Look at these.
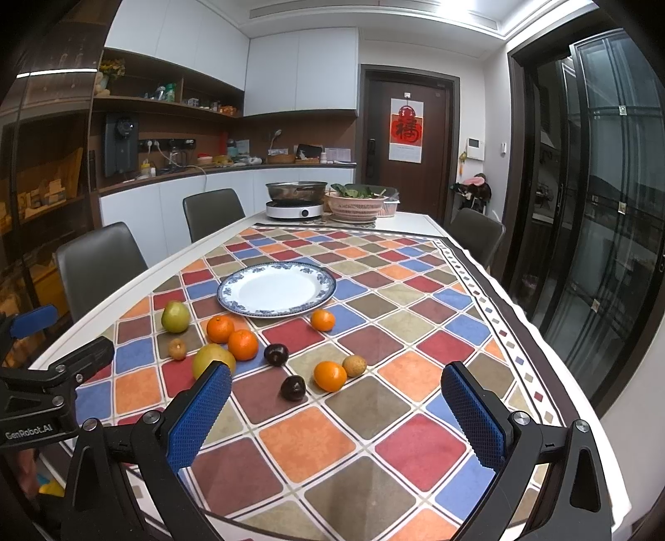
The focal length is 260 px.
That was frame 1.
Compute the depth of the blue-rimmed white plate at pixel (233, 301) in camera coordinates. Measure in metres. 0.400m
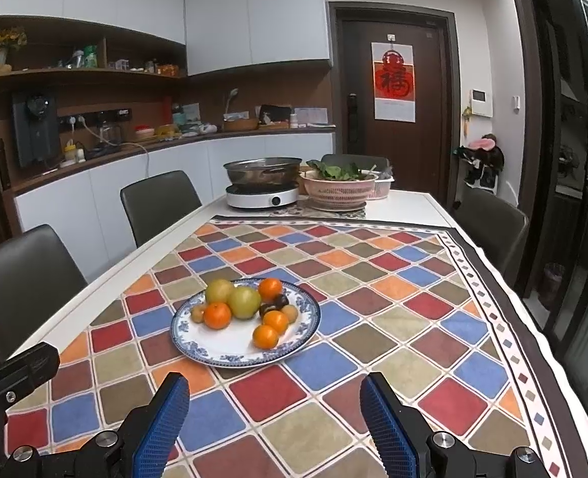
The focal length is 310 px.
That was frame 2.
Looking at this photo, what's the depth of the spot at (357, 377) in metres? 0.328m
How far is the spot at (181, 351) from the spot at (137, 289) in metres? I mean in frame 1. 0.301m
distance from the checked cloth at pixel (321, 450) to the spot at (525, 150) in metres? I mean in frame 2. 2.020m
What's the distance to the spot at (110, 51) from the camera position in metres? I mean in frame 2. 1.441m
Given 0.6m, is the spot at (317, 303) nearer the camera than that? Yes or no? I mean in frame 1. Yes
